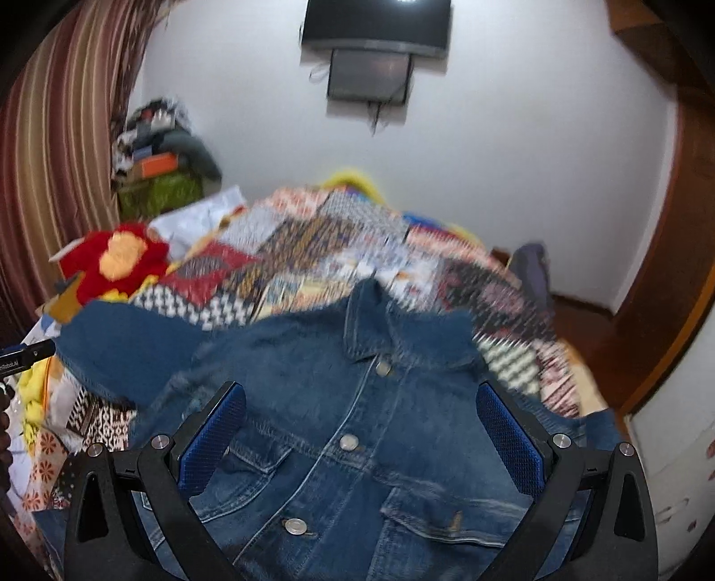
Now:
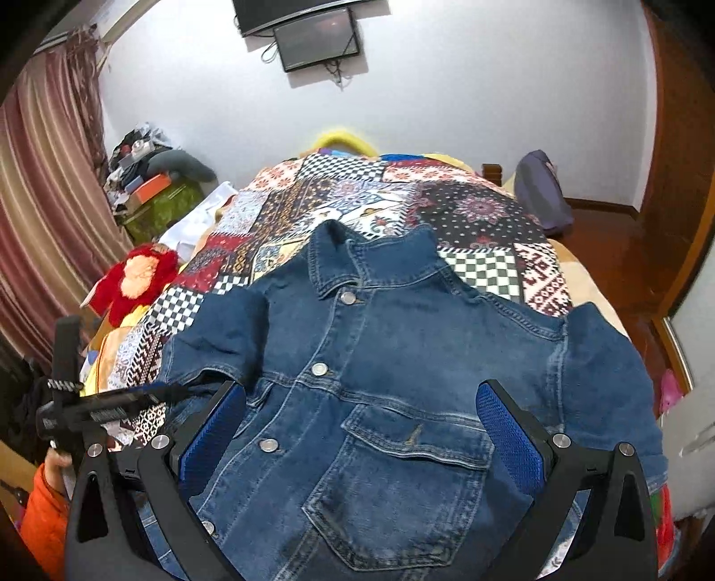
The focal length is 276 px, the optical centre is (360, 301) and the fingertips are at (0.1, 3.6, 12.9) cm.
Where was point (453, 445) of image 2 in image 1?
[489, 529]
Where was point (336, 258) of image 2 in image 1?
[374, 322]
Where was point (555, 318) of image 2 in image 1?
[568, 419]
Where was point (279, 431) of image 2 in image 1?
[304, 509]
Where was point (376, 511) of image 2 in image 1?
out of view
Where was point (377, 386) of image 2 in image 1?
[412, 469]
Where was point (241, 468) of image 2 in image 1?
[267, 553]
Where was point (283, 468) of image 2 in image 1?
[323, 557]
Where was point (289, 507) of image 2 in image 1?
out of view
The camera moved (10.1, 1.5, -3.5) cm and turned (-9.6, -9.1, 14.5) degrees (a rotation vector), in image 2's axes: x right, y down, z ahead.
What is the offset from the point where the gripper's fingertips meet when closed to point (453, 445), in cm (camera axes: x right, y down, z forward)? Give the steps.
Match in image 1: (489, 529)
Lens distortion: too large to triangulate
Depth ≈ 19.2 cm
Right of the camera ≈ 7.5 cm
Down from the camera ≈ 11.7 cm
Offset = (right, down, depth) - fingertips = (7.5, 11.7, 19.2) - (0.1, 3.6, 12.9) = (7.4, 8.1, 6.3) cm
Between the fingers? no
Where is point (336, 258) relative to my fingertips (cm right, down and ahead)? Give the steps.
Match in image 1: (374, 322)
Lens distortion: small
With the camera's turn undone = (374, 322) rotated by (9.6, 9.1, -14.5) degrees = (417, 266)
Shift in x = 417 - 336 = 81 px
Pixels from centre = 417 - 360 = 57 px
Depth = (focal length · move right - pixels from centre · move ahead) / shift = (276 · 10.1 - 57 · (-3.5)) / 81 = (2787.6 - (-199.5)) / 81 = 2987.1 / 81 = 36.9 cm
Right of the camera = (x - centre x) · depth / focal length = (336 - 360) · 36.9 / 276 = -3.2 cm
Down from the camera = (y - centre y) · depth / focal length = (258 - 301) · 36.9 / 276 = -5.7 cm
Offset = (right, down, depth) - fingertips = (-3.2, -5.7, 36.9) - (0.1, 3.6, 12.9) = (-3.3, -9.3, 24.0) cm
Between the fingers? no
